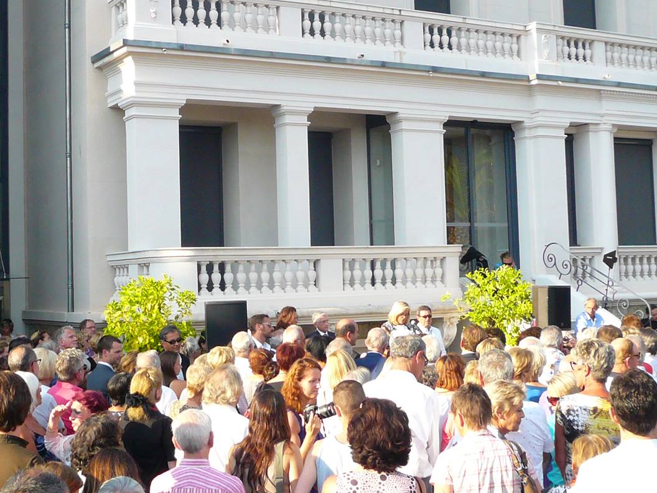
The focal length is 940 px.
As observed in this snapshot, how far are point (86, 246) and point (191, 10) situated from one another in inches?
169

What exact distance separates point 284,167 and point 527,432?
441 inches

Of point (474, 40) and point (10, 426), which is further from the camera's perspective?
point (474, 40)

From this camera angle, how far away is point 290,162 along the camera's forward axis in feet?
53.7

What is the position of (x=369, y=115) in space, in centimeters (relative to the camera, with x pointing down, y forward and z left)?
(-258, 1885, -80)

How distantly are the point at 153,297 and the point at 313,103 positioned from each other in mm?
5501

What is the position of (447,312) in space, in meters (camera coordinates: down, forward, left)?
(1.16, 16.65, -2.08)

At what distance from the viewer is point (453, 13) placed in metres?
20.5

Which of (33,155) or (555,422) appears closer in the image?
(555,422)

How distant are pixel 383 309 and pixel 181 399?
997 cm

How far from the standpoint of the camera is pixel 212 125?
17.8m

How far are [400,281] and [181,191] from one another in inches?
174

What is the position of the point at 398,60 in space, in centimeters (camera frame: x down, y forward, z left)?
(-335, 1734, -125)

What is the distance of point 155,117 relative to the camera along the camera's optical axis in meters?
15.2

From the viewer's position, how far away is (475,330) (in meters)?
8.97

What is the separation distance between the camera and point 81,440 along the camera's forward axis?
4424 mm

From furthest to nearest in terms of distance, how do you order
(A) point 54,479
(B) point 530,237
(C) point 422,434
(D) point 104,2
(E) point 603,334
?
(B) point 530,237 → (D) point 104,2 → (E) point 603,334 → (C) point 422,434 → (A) point 54,479

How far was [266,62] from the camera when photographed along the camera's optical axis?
16.0 meters

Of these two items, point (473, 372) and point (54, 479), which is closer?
point (54, 479)

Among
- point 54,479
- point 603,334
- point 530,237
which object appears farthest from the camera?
point 530,237

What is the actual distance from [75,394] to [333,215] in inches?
517

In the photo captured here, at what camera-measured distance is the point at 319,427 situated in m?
5.79

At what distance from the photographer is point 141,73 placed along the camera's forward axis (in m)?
15.1
